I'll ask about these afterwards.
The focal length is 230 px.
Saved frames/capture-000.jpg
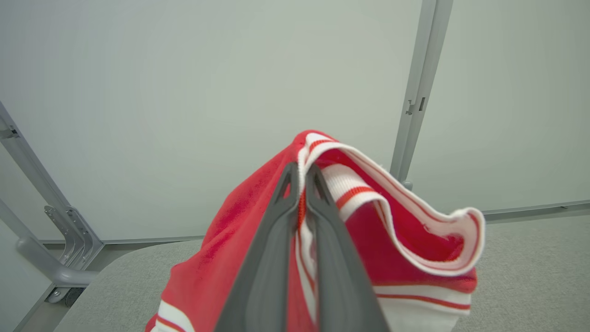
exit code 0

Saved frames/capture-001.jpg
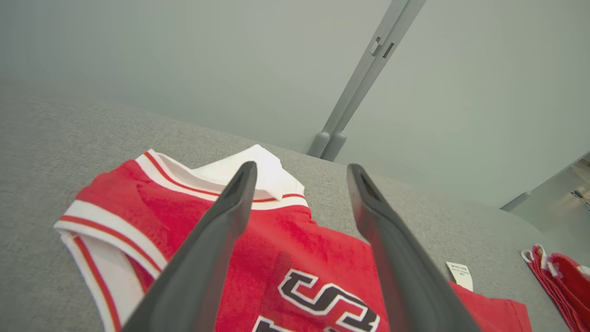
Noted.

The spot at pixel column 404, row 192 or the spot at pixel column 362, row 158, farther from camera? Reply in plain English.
Farther: the spot at pixel column 362, row 158
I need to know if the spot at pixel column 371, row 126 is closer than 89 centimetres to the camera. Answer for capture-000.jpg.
Yes.
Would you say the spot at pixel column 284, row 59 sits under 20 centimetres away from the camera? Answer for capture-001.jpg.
No.
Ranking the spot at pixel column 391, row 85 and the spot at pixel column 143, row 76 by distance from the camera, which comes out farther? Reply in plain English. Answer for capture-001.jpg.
The spot at pixel column 391, row 85, it's more distant.
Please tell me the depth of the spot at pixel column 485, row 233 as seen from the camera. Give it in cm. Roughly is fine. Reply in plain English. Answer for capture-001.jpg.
Roughly 30 centimetres from the viewpoint.
